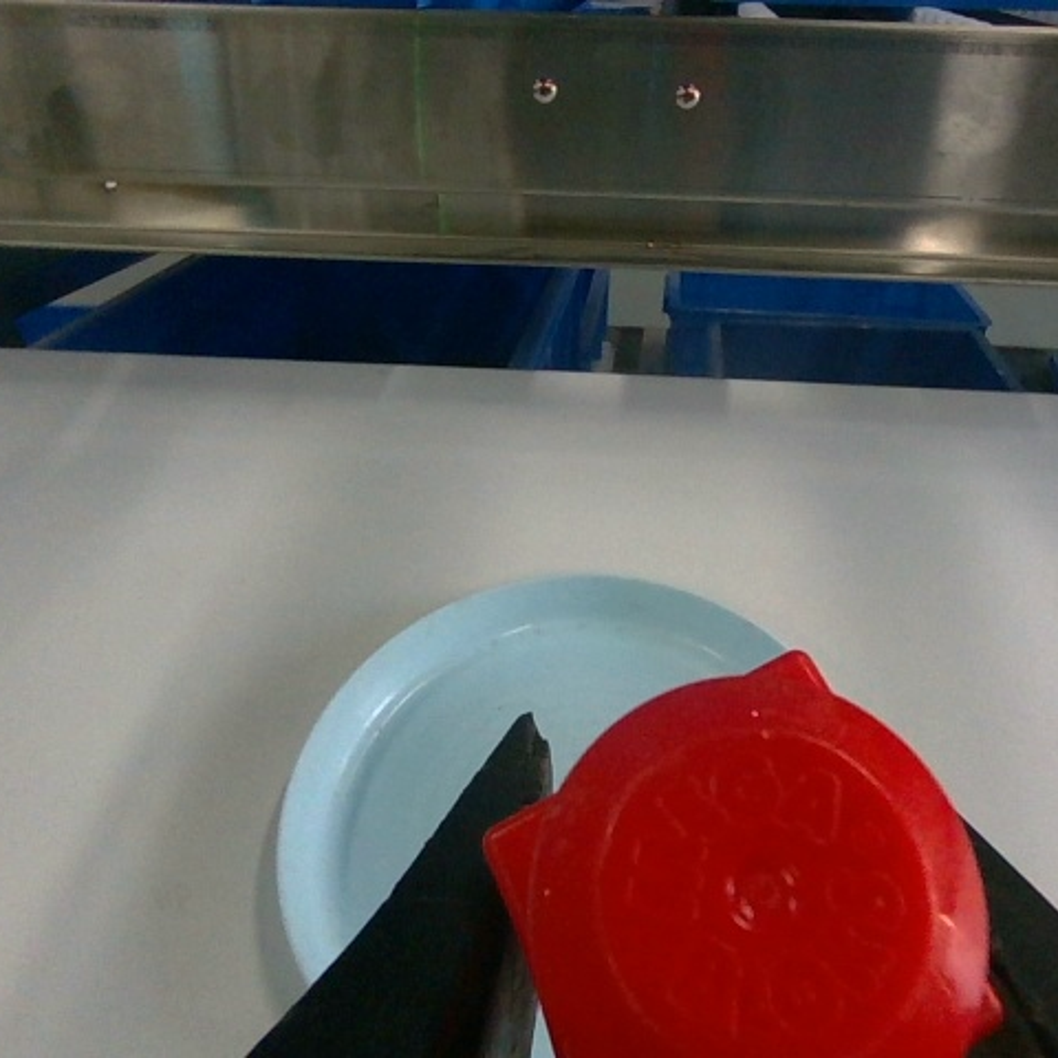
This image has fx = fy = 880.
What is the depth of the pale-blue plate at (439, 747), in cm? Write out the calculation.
True span: about 16.6 cm
Edge pixels: (276, 863), (669, 586)
Span in pixels = sqrt((669 - 276)^2 + (863 - 586)^2) = 481 px
Distance = focal length * true span / span in pixels = 880 * 16.6 / 481 = 30.4 cm
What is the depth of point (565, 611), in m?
0.338
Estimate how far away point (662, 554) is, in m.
0.379
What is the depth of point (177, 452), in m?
0.425
